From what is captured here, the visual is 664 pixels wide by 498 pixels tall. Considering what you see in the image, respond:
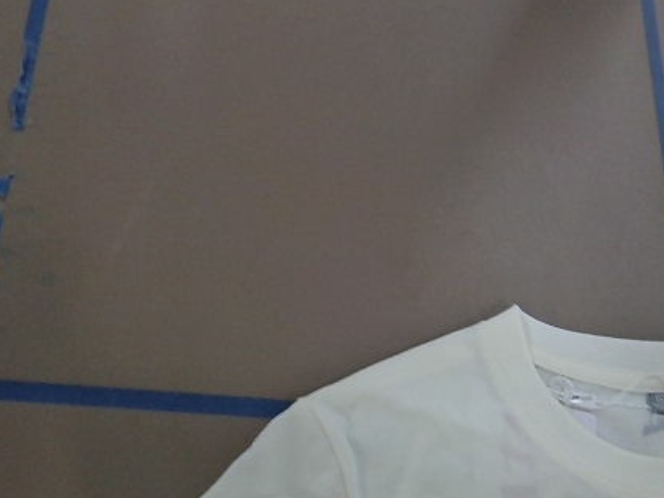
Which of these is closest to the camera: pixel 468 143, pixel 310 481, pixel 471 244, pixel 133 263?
pixel 310 481

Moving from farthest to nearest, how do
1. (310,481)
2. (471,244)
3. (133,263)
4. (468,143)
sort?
(468,143)
(471,244)
(133,263)
(310,481)

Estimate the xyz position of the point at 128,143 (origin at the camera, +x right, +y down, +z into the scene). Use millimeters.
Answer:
(-115, -60, 425)

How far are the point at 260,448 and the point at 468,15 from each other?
315 millimetres

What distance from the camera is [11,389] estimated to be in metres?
0.362

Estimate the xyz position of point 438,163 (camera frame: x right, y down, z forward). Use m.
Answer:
(0.064, -0.051, 0.447)

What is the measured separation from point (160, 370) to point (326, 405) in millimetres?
87

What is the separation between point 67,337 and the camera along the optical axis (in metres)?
0.376

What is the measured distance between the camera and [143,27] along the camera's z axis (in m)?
0.458

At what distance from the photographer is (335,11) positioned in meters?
0.483

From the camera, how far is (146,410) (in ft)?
1.203

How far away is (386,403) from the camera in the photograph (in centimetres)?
37.8

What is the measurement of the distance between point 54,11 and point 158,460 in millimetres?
276

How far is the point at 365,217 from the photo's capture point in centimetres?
42.6

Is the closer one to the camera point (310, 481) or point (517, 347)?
point (310, 481)

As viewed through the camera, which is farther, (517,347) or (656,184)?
(656,184)

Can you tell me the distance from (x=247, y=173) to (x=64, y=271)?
0.374 feet

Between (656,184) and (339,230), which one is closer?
(339,230)

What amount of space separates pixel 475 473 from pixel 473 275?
0.368ft

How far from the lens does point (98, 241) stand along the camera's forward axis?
39.9 cm

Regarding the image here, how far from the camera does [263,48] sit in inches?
18.28

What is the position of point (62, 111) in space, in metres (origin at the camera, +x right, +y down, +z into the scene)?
(-0.153, -0.078, 0.428)

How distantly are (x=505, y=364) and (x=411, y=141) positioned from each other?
0.481 feet
